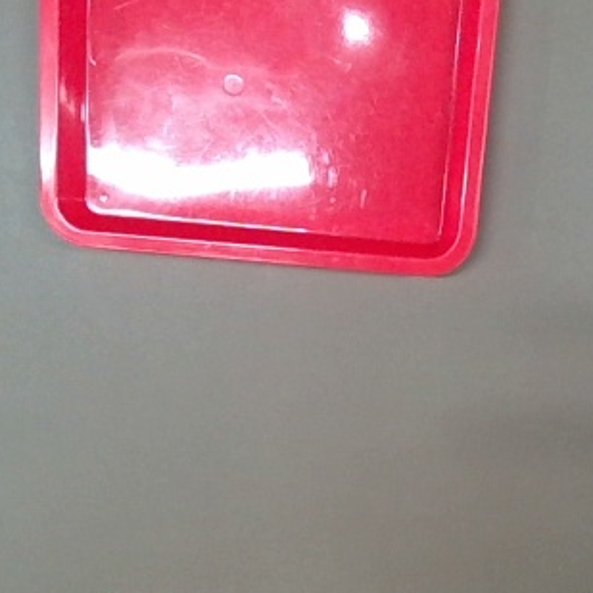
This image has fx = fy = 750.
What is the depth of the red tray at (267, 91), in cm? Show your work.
True size ~ 33.8 cm
Edge pixels: (39, 87), (492, 87)
Apparent size = 492 - 39 = 453 px
Depth = focal length * true size / apparent size = 750 * 33.8 / 453 = 56.0 cm
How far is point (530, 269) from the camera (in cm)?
60.8
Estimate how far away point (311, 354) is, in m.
0.62
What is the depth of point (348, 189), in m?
0.59
